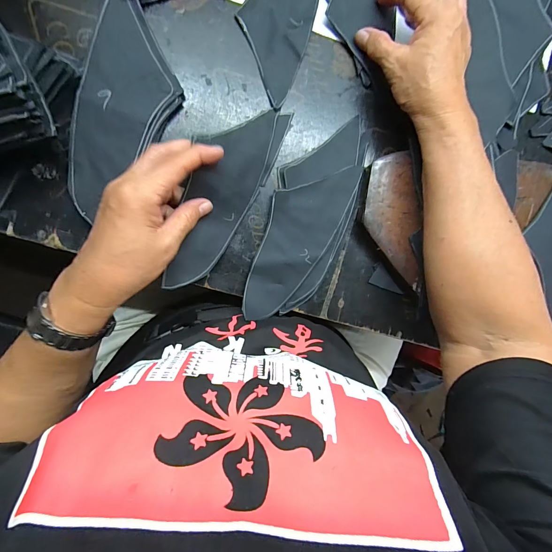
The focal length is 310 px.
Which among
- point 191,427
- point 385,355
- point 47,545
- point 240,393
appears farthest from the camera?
point 385,355

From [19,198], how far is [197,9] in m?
0.240

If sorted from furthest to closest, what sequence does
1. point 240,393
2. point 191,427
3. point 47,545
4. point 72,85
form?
point 72,85 > point 240,393 > point 191,427 > point 47,545

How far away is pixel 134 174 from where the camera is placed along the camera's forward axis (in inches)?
9.34

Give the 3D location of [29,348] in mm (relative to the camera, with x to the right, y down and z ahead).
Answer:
(-196, 58, 249)

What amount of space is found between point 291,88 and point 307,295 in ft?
0.680

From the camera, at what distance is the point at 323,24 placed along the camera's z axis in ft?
1.023

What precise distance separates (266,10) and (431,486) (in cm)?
40.0

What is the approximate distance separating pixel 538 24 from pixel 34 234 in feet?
1.743

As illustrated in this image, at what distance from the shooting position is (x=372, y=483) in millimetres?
166

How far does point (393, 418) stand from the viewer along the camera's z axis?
0.667ft

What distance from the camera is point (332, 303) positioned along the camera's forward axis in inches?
13.17

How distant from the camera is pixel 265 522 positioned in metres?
0.146

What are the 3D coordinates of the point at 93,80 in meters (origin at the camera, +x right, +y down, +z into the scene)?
(-0.160, -0.171, 0.274)

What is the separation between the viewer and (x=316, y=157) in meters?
0.315

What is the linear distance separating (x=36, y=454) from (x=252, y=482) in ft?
0.371

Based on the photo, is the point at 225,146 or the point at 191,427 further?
the point at 225,146

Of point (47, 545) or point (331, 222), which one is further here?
point (331, 222)

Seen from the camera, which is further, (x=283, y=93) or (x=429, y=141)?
(x=283, y=93)

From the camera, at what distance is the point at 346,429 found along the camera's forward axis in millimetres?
187

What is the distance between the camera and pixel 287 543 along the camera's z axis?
140 mm

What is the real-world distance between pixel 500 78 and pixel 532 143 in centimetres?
8.7

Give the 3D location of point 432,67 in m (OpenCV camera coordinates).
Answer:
(0.130, -0.173, 0.261)
